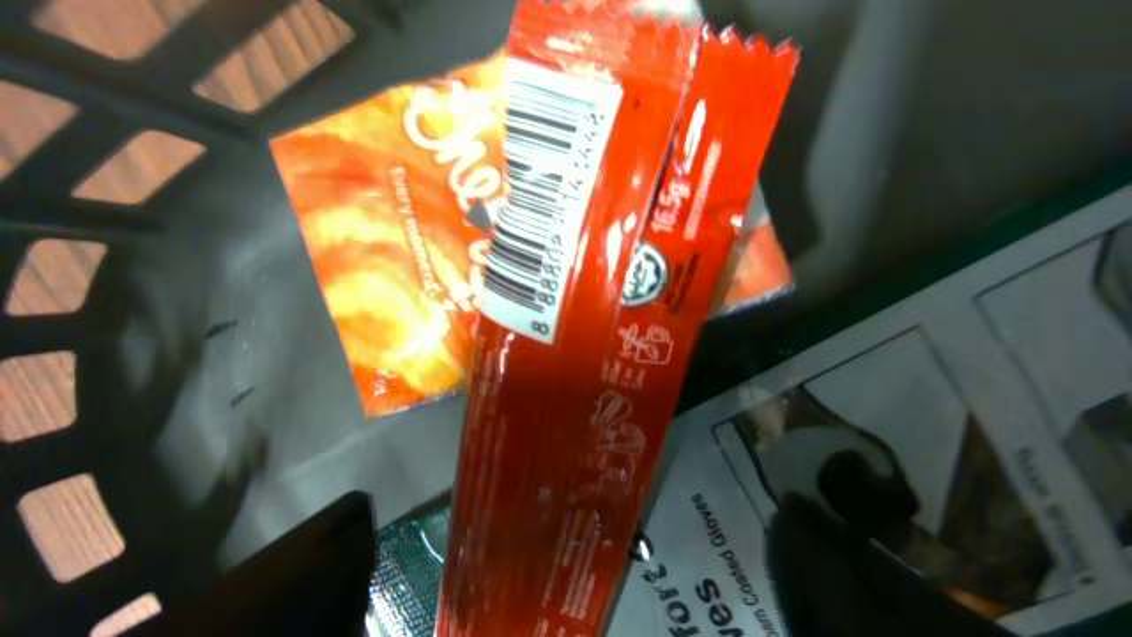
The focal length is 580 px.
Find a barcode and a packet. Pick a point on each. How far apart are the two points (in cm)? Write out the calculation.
Barcode: at (563, 105), depth ≈ 6.8 cm
Packet: at (646, 98), depth ≈ 6.5 cm
Offset across the image ≈ 0.9 cm
Depth offset = 6.8 - 6.5 = 0.3 cm
Total distance = √(offset across the image² + depth offset²) = √(0.9² + 0.3²) = 0.9 cm
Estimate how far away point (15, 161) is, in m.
0.087
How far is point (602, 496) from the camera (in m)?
0.082
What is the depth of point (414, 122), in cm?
8.8
